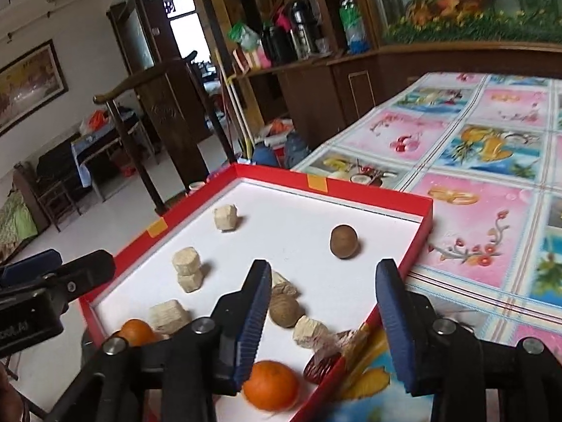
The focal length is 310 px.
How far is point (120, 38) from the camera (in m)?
3.604
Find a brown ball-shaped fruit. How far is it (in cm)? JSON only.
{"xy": [343, 237], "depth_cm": 24.0}
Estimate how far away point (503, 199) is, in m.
0.258
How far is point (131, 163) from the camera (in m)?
3.490
